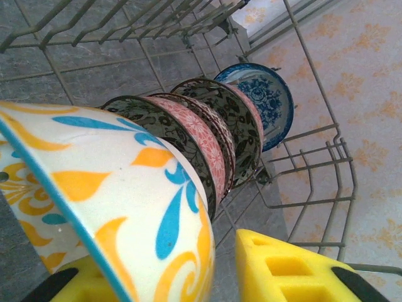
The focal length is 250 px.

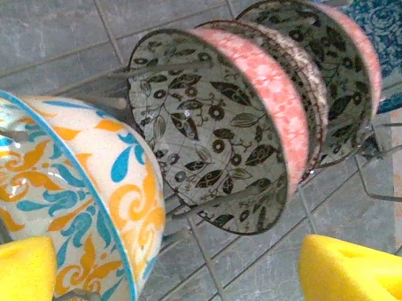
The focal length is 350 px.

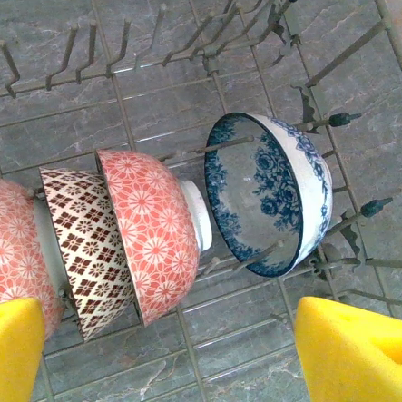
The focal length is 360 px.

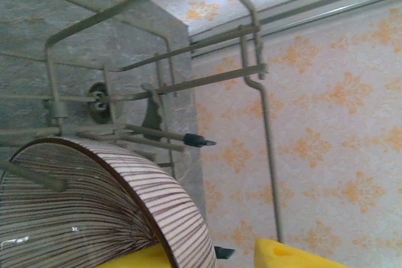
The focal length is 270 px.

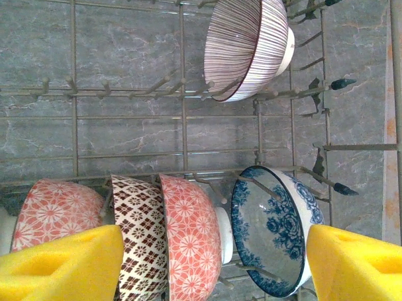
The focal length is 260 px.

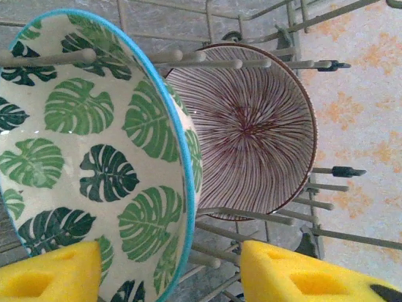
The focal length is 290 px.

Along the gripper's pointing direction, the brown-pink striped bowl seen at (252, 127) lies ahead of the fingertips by 12.9 centimeters.
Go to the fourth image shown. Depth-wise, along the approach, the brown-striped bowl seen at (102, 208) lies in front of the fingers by 4.3 centimeters.
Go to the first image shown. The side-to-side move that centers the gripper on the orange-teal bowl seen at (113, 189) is 2.0 centimeters to the left.
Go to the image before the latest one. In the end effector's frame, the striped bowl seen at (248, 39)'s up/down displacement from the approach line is 4.8 centimeters up.
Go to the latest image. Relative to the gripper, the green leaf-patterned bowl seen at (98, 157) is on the left.
